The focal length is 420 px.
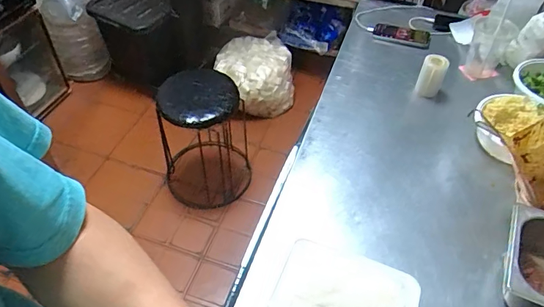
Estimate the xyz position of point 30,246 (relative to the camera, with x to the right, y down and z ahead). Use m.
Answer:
(-0.172, 0.066, 0.300)

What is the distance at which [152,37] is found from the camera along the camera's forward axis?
70.95 inches

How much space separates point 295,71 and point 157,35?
28.95 inches

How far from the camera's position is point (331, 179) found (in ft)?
2.589

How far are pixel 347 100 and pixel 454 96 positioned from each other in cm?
25.7

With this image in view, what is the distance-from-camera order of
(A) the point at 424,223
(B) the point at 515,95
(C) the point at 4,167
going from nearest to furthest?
(C) the point at 4,167 → (A) the point at 424,223 → (B) the point at 515,95

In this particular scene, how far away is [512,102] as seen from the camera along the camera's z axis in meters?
0.864

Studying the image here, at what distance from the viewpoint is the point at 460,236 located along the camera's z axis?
718 mm

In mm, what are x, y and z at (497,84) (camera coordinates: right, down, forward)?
(527, -162, 984)

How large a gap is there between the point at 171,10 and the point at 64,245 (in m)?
1.739

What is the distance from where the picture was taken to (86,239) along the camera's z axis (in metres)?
0.329

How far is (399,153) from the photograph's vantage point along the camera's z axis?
2.794ft

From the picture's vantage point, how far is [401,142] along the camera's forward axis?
87.9 cm

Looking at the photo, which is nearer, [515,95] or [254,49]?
[515,95]

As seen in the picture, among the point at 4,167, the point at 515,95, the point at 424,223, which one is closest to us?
the point at 4,167

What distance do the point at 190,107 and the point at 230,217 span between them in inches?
19.33

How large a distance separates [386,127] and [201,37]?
128.4cm

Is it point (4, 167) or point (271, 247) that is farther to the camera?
point (271, 247)

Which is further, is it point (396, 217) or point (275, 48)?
point (275, 48)

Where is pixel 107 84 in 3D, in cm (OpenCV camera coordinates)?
(-86.6, -36.1, 221.7)

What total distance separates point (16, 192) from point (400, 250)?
0.578 meters

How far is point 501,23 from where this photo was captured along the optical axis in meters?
0.971

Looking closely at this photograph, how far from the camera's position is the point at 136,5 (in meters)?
1.832
